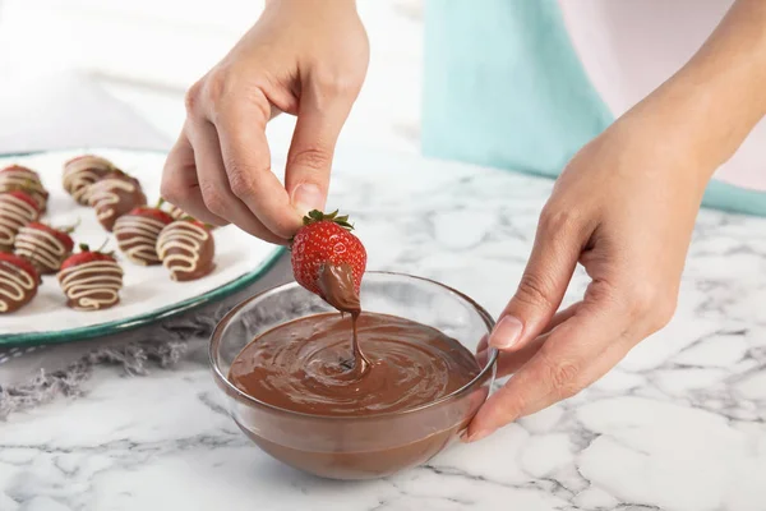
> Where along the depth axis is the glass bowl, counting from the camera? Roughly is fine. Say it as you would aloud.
Seven hundred six millimetres
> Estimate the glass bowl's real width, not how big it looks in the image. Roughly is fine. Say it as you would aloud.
One hundred twenty-eight millimetres
